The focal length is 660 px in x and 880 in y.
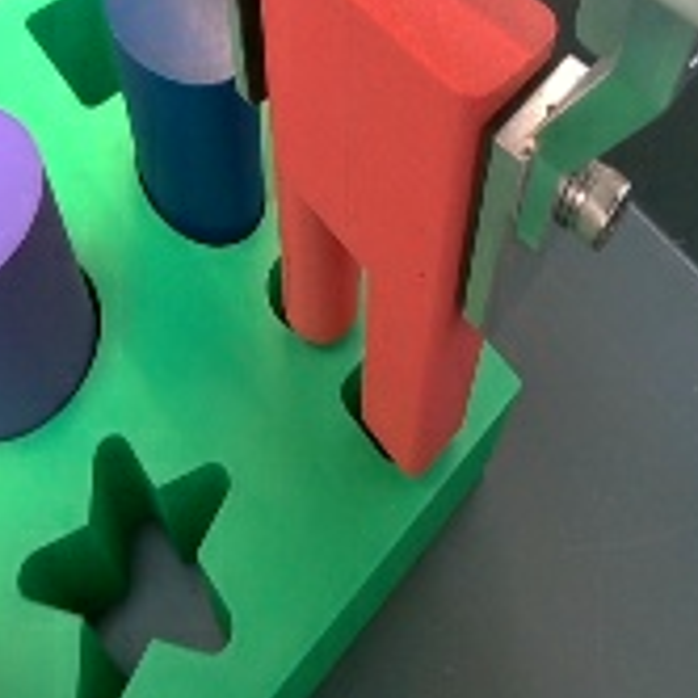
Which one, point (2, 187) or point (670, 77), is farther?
point (2, 187)

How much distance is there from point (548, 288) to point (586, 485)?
6.7 cm

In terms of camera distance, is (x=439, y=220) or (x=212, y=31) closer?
(x=439, y=220)

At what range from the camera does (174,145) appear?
0.191 m

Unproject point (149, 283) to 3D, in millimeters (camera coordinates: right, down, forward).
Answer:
(-64, -16, 209)

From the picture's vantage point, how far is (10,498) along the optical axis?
0.179m

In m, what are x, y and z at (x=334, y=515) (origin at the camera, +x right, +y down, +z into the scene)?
(-0.004, 0.034, 0.183)

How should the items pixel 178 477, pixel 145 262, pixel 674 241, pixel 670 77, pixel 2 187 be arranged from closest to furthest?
pixel 670 77
pixel 2 187
pixel 178 477
pixel 145 262
pixel 674 241

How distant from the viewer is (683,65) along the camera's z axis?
0.086 m

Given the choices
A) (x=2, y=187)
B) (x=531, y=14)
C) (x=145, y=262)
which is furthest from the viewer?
(x=145, y=262)

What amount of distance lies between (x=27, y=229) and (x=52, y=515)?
60 millimetres

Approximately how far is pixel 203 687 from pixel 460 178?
4.44 inches

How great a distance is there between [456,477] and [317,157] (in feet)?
0.301

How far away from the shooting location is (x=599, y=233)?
0.107 meters

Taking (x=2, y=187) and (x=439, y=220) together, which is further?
(x=2, y=187)

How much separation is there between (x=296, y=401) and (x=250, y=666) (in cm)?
5.7

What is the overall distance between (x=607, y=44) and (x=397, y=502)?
0.115 metres

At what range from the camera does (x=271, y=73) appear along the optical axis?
5.75 inches

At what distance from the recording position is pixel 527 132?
0.103 meters

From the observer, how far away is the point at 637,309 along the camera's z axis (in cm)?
27.8

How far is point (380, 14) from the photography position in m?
0.110

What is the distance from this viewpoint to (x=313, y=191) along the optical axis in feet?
0.505

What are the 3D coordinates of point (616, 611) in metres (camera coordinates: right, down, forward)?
(0.091, 0.067, 0.228)
